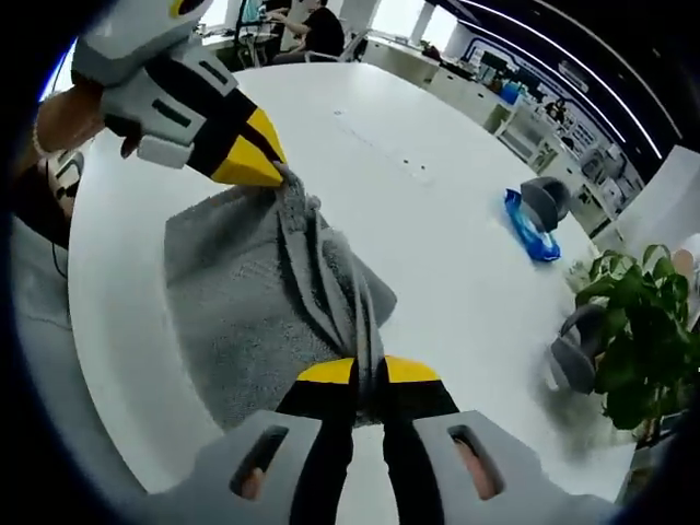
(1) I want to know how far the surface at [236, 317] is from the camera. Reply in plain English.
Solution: Relative to the camera, the surface at [236, 317] sits at a depth of 12.9 centimeters.
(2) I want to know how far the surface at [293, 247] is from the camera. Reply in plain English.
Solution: Relative to the camera, the surface at [293, 247] sits at a depth of 14.9 centimeters.
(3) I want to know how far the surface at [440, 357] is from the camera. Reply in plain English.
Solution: Relative to the camera, the surface at [440, 357] sits at a depth of 21.3 centimeters.
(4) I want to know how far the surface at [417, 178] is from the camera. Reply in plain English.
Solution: Relative to the camera, the surface at [417, 178] sits at a depth of 36.3 centimeters.
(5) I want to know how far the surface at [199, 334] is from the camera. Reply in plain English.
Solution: Relative to the camera, the surface at [199, 334] sits at a depth of 12.0 centimeters.
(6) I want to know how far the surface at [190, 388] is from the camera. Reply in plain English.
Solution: Relative to the camera, the surface at [190, 388] sits at a depth of 13.5 centimeters.
